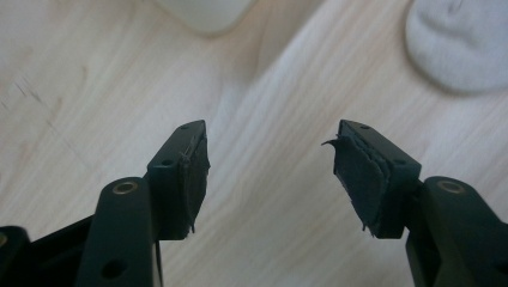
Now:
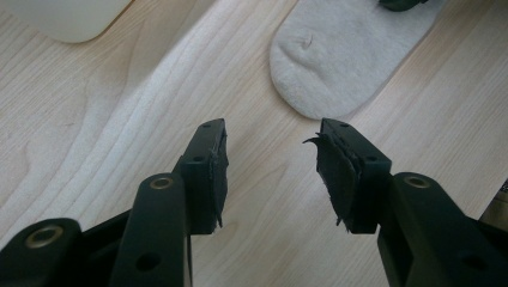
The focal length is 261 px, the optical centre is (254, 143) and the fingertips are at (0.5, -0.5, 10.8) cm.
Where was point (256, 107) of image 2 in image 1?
[390, 82]
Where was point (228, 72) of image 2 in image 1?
[358, 48]
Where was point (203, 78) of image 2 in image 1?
[332, 56]
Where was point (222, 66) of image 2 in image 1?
[352, 43]
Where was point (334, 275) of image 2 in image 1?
out of view
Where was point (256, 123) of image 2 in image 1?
[390, 99]
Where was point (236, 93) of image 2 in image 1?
[368, 70]
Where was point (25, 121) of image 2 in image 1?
[174, 105]
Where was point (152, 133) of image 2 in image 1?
[282, 112]
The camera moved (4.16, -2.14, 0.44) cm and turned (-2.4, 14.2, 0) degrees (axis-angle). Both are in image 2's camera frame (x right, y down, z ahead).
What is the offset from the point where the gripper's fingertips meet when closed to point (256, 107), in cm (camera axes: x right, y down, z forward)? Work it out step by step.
Same point in image 1: (390, 82)
Lens distortion: small
Corrected for the turn = (390, 82) rotated by (2.4, -14.2, 0) degrees = (317, 76)
Disparity in x = 317 - 256 = 61 px
Pixels from centre = 317 - 254 = 63 px
Depth = (focal length · move right - pixels from centre · move ahead) / disparity = (261 · 4.16 - 63 · 0.44) / 61 = (1085.76 - 27.72) / 61 = 1058.04 / 61 = 17.3 cm
Right of the camera = (x - centre x) · depth / focal length = (256 - 254) · 17.3 / 261 = 0.1 cm
Down from the camera = (y - centre y) · depth / focal length = (107 - 143) · 17.3 / 261 = -2.4 cm
Offset = (right, down, depth) - fingertips = (0.1, -2.4, 17.3) - (0.5, -0.5, 10.8) = (-0.4, -1.9, 6.5) cm
Between the fingers? no
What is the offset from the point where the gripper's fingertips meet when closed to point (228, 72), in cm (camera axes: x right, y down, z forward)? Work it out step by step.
Same point in image 1: (358, 48)
Lens distortion: small
Corrected for the turn = (358, 48) rotated by (2.4, -14.2, 0) degrees = (289, 42)
Disparity in x = 289 - 228 = 61 px
Pixels from centre = 289 - 254 = 35 px
Depth = (focal length · move right - pixels from centre · move ahead) / disparity = (261 · 4.16 - 35 · 0.44) / 61 = (1085.76 - 15.4) / 61 = 1070.36 / 61 = 17.5 cm
Right of the camera = (x - centre x) · depth / focal length = (228 - 254) · 17.5 / 261 = -1.7 cm
Down from the camera = (y - centre y) · depth / focal length = (72 - 143) · 17.5 / 261 = -4.8 cm
Offset = (right, down, depth) - fingertips = (-1.7, -4.8, 17.5) - (0.5, -0.5, 10.8) = (-2.2, -4.3, 6.7) cm
Between the fingers? no
